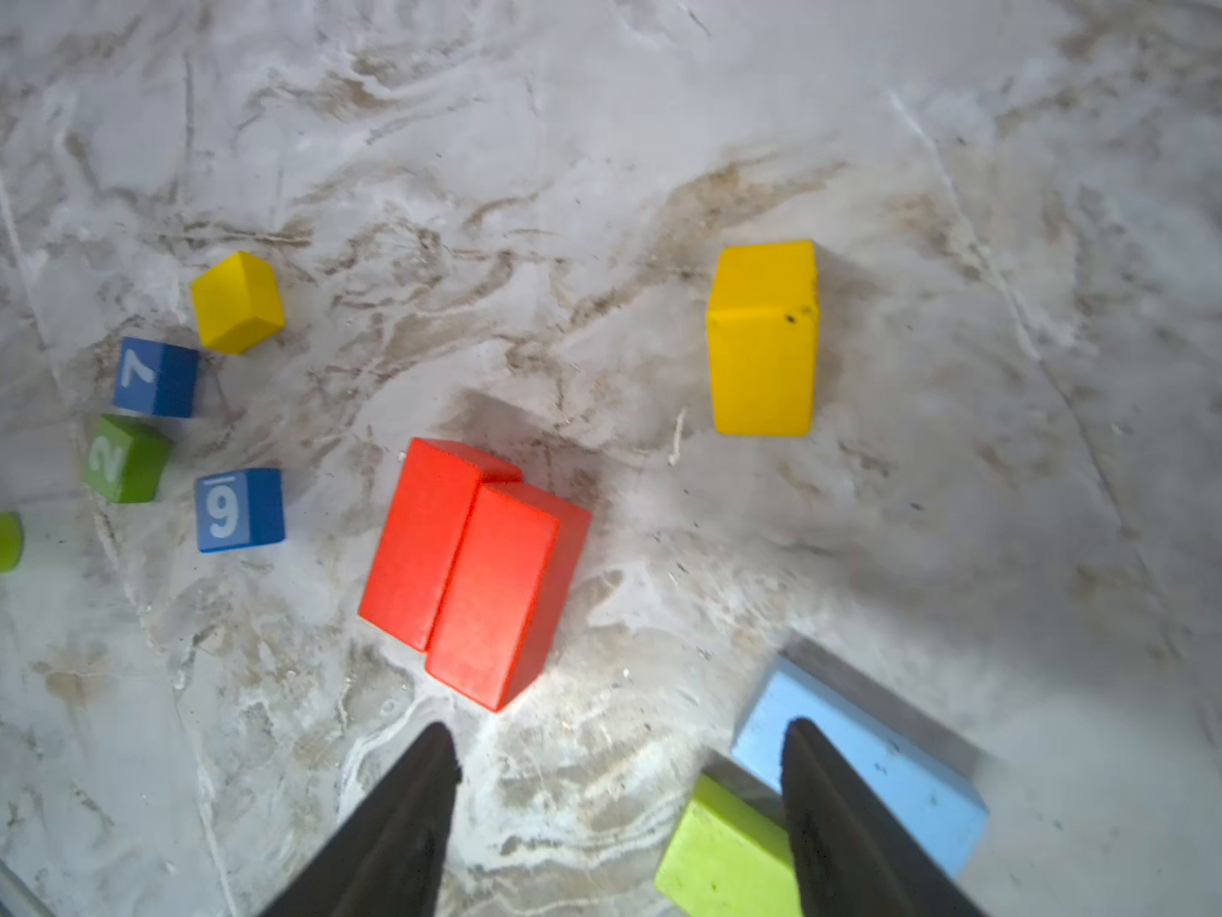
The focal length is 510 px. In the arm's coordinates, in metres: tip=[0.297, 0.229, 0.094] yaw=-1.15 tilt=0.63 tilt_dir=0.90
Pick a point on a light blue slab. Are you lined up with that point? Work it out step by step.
Light blue slab: pixel (875, 761)
Where the gripper would land if lowered straight down: (690, 638)
Gap right in the image ~ 0.053 m
Gap up in the image ~ -0.025 m
Image right, in the arm's axes = (cos(yaw), sin(yaw)) = (cos(-1.15), sin(-1.15)) = (0.408, -0.913)
Image up, in the arm's axes = (-sin(yaw), cos(yaw)) = (0.913, 0.408)
Move = gap right * image right + gap up * image up = 0.053 * (0.408, -0.913) + (-0.025) * (0.913, 0.408) = (-0.001, -0.059) m
Target = tip + move = (0.297, 0.229) + (-0.001, -0.059) = (0.296, 0.170) m
Distance to move = sqrt((-0.001)**2 + (-0.059)**2) = 0.059 m
Lined up (within 0.02 m)? 0.059 >= 0.02, so no
